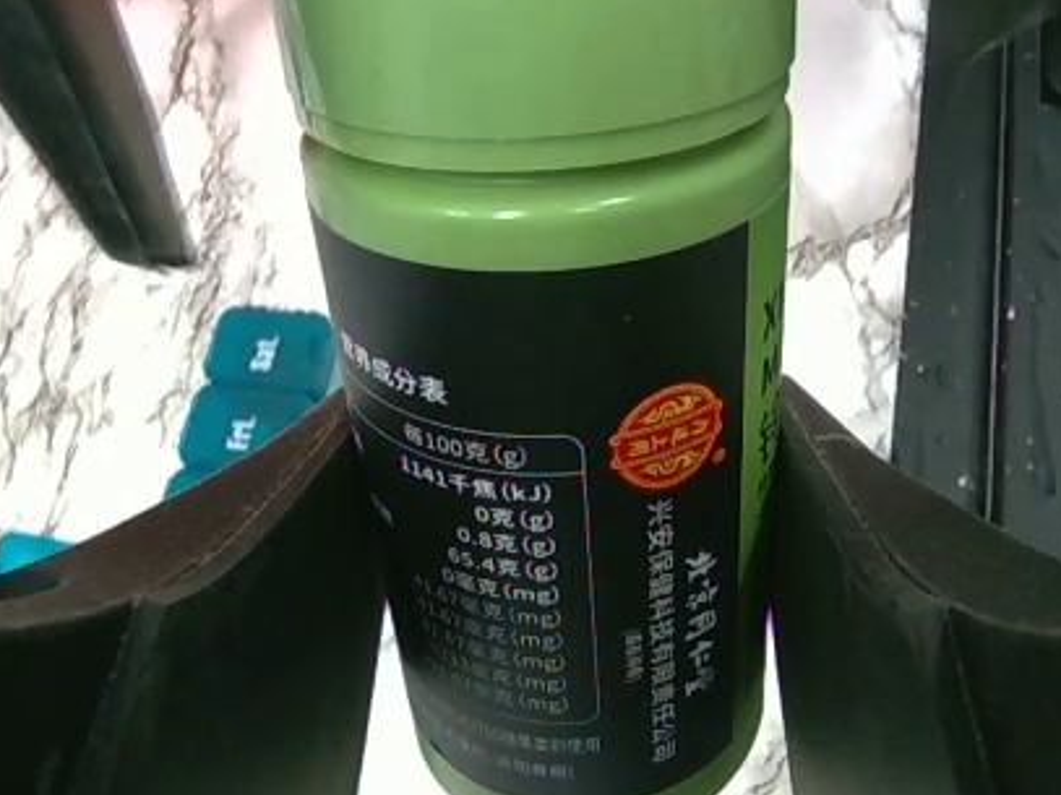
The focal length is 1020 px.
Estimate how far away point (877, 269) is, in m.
0.378
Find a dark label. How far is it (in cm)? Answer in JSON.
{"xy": [551, 418], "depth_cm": 9.3}
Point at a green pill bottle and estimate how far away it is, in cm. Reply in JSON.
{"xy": [540, 58], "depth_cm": 7.7}
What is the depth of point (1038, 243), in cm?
38.3
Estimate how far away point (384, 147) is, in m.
0.084
